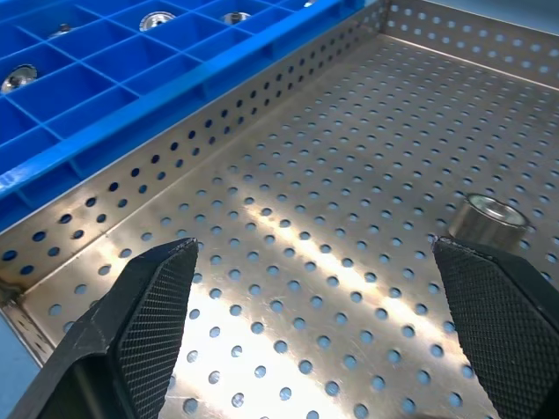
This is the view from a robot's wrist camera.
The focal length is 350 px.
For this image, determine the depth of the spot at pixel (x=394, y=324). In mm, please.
~195 millimeters

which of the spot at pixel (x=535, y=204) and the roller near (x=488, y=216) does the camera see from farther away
the spot at pixel (x=535, y=204)

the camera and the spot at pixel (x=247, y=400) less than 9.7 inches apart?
yes

